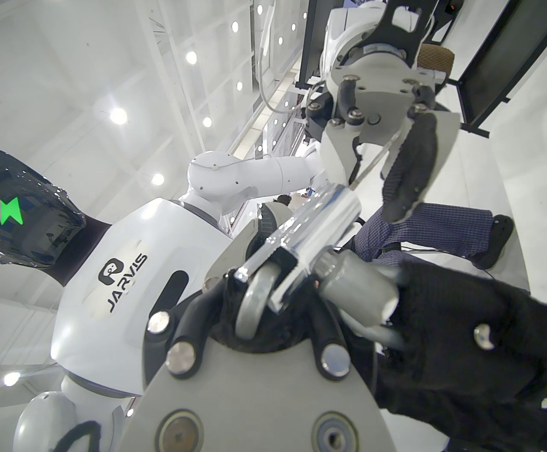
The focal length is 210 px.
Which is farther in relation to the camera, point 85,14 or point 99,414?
point 85,14

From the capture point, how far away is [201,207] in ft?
1.295

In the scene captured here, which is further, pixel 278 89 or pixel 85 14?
pixel 278 89

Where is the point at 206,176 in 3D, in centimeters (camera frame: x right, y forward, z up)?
(-11.4, 40.7, 8.6)

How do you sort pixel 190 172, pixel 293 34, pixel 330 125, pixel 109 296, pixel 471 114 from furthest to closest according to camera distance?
pixel 293 34 > pixel 471 114 > pixel 190 172 > pixel 109 296 > pixel 330 125

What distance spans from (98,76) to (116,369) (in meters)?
4.291

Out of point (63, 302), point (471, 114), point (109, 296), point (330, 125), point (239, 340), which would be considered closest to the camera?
point (239, 340)

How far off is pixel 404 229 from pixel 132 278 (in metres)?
1.080

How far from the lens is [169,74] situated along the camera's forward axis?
3.875m

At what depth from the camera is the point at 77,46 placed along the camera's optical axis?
8.355 feet

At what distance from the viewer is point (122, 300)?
0.769 ft

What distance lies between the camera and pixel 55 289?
12.205ft

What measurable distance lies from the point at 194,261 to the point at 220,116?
20.163 ft

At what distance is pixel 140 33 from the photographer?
122.67 inches

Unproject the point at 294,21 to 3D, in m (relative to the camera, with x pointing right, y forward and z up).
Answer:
(1.080, 6.500, 6.719)

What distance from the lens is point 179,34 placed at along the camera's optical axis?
3.709 meters

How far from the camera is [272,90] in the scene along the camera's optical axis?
6970 mm

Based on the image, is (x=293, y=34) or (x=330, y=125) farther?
(x=293, y=34)

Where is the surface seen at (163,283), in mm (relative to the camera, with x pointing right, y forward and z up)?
(-125, 258, -79)

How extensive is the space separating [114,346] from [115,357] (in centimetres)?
1.3

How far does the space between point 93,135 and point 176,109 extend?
5.319ft

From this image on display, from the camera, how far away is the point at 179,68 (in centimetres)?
396.3

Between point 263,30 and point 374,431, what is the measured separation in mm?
7995
